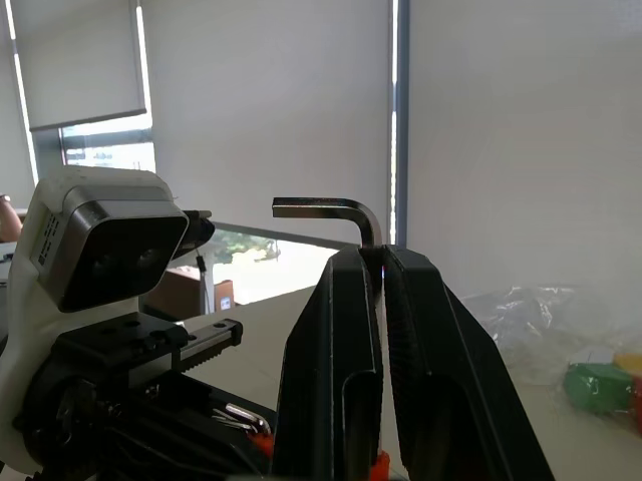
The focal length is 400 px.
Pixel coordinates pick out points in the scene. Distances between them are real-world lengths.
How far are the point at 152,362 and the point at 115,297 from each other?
2.7cm

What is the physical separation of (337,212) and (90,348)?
0.311 ft

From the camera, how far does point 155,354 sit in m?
0.140

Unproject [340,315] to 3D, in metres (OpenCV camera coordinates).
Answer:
(0.004, 0.013, 0.068)

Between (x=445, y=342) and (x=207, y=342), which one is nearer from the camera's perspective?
(x=445, y=342)

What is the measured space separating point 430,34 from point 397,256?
86.0 cm

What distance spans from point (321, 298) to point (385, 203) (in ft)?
3.048

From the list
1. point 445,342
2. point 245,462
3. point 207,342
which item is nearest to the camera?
point 445,342

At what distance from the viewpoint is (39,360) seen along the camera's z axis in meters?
0.134

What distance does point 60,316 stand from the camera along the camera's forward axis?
137 mm

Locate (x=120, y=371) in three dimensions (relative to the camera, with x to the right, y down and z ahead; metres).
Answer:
(-0.064, 0.043, 0.129)

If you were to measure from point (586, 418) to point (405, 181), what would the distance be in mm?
595

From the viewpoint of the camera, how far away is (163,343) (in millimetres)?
146

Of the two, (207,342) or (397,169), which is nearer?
(207,342)

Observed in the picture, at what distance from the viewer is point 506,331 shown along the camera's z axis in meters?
0.551

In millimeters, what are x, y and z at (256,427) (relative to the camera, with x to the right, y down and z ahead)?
(-20, 62, 130)

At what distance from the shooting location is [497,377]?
61 millimetres

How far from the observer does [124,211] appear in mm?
125

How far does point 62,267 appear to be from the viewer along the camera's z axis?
0.123 m

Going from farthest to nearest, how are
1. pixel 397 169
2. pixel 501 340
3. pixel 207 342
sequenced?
pixel 397 169
pixel 501 340
pixel 207 342

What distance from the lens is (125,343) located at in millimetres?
136

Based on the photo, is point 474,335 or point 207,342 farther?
point 207,342
